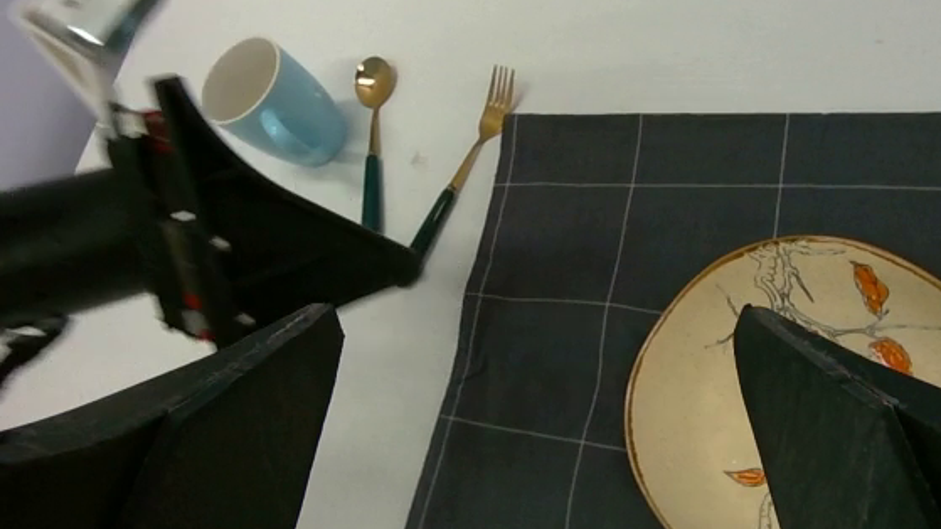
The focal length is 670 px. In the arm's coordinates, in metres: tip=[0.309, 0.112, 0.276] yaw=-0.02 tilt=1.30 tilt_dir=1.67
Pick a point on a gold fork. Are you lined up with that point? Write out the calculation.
Gold fork: at (463, 160)
Spot straight below the gripper: (720, 442)
Gap right in the image: about -0.178 m
Gap up in the image: about 0.222 m
Image right, in the arm's axes = (cos(yaw), sin(yaw)) = (cos(-0.02), sin(-0.02)) = (1.000, -0.020)
Image up, in the arm's axes = (-sin(yaw), cos(yaw)) = (0.020, 1.000)
Move = gap right * image right + gap up * image up = -0.178 * (1.000, -0.020) + 0.222 * (0.020, 1.000) = (-0.174, 0.226) m
Goal = tip + move = (0.309, 0.112) + (-0.174, 0.226) = (0.135, 0.338) m
Distance to move = sqrt((-0.174)^2 + 0.226^2) = 0.285 m
Lined up (within 0.02 m)? 0.285 >= 0.02, so no
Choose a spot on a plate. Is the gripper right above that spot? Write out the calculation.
Plate: at (694, 405)
Spot straight below the gripper: (720, 442)
Gap right in the image: about -0.012 m
Gap up in the image: about 0.021 m
Image right, in the arm's axes = (cos(yaw), sin(yaw)) = (cos(-0.02), sin(-0.02)) = (1.000, -0.020)
Image up, in the arm's axes = (-sin(yaw), cos(yaw)) = (0.020, 1.000)
Move = gap right * image right + gap up * image up = -0.012 * (1.000, -0.020) + 0.021 * (0.020, 1.000) = (-0.012, 0.021) m
Goal = tip + move = (0.309, 0.112) + (-0.012, 0.021) = (0.297, 0.133) m
Distance to move = sqrt((-0.012)^2 + 0.021^2) = 0.024 m
Lined up (within 0.02 m)? 0.024 >= 0.02, so no
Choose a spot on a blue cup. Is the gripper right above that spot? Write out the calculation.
Blue cup: at (278, 101)
Spot straight below the gripper: (720, 442)
Gap right in the image: about -0.293 m
Gap up in the image: about 0.253 m
Image right, in the arm's axes = (cos(yaw), sin(yaw)) = (cos(-0.02), sin(-0.02)) = (1.000, -0.020)
Image up, in the arm's axes = (-sin(yaw), cos(yaw)) = (0.020, 1.000)
Move = gap right * image right + gap up * image up = -0.293 * (1.000, -0.020) + 0.253 * (0.020, 1.000) = (-0.288, 0.259) m
Goal = tip + move = (0.309, 0.112) + (-0.288, 0.259) = (0.021, 0.371) m
Distance to move = sqrt((-0.288)^2 + 0.259^2) = 0.387 m
Lined up (within 0.02 m)? 0.387 >= 0.02, so no
